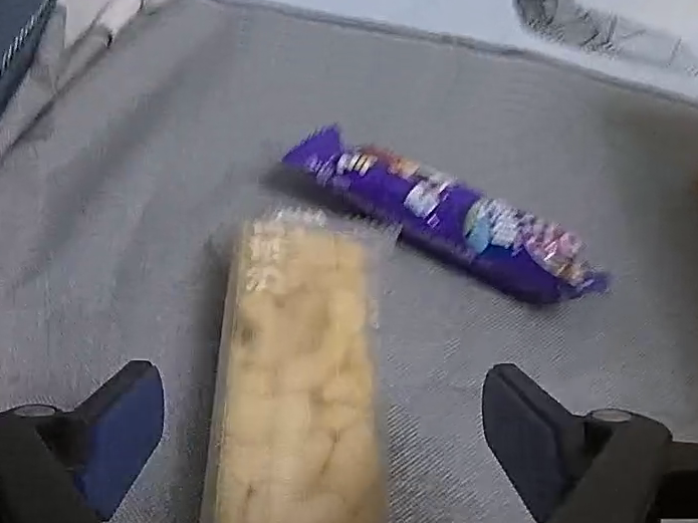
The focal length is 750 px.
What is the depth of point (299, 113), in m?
0.31
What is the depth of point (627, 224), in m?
0.29
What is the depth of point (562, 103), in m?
0.35
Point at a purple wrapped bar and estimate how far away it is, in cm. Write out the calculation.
Pixel: (444, 216)
Edges: (293, 147), (601, 292)
Size in pixels = √((601 - 293)² + (292 - 147)²) = 340 px
Actual size ≈ 12.0 cm
Depth = focal length · actual size / size in pixels = 750 · 12.0 / 340 = 26.5 cm
